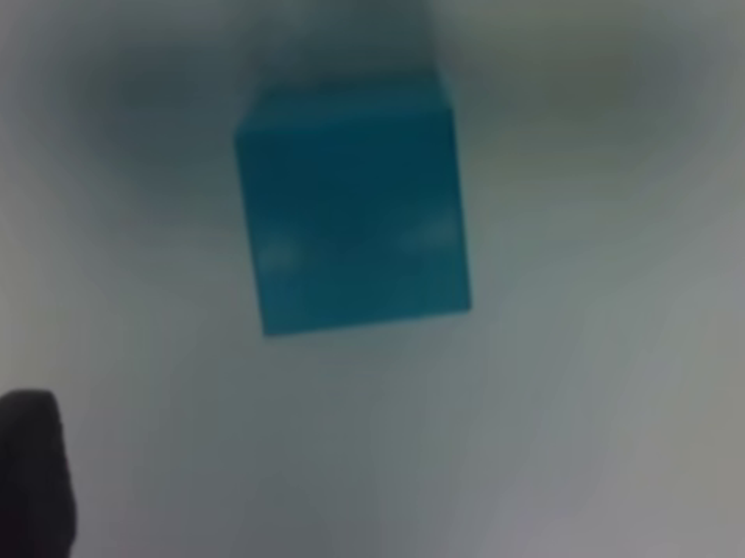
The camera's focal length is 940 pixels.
**If I'm looking through this camera, how far away is the blue block? In cm, please. Just the number.**
17.2

**Left/right offset of the blue block with respect to the end effector? In cm, please. Just the number. Count left as positive.**
1.7

